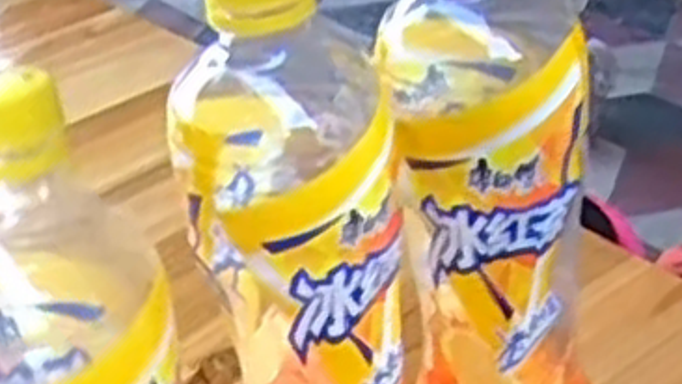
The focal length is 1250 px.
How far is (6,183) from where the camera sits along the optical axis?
28.8 cm

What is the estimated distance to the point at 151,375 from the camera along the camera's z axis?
0.969 feet

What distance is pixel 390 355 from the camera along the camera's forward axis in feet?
1.321

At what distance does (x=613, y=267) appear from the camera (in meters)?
0.567

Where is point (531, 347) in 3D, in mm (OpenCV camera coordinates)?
(64, 52, 419)

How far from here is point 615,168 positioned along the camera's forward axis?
4.382 ft

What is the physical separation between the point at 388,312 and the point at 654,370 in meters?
0.160

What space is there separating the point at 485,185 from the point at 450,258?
3.2cm

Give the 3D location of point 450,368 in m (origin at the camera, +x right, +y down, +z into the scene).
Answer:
(0.037, 0.060, 0.429)

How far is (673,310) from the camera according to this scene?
20.95 inches

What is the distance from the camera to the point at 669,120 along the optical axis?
4.698ft

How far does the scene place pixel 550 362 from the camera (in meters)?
0.429

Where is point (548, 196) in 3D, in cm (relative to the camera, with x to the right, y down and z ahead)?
(6.4, 0.1, 38.2)

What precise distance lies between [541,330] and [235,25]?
0.151 meters

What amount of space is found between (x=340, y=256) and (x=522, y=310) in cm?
8.0

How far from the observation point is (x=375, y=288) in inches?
14.74

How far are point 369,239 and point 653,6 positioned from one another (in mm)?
1398
